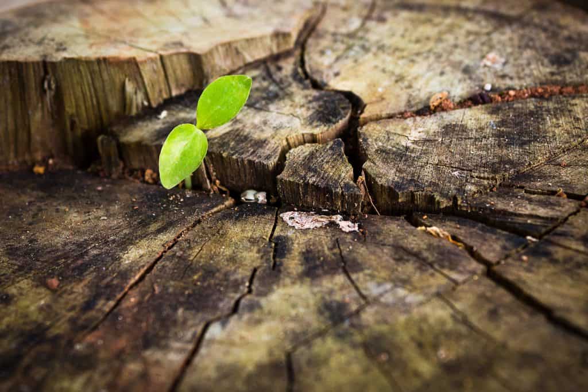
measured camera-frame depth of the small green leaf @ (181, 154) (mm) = 198
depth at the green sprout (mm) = 201
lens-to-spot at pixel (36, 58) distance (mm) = 234
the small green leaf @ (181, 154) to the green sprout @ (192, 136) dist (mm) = 7
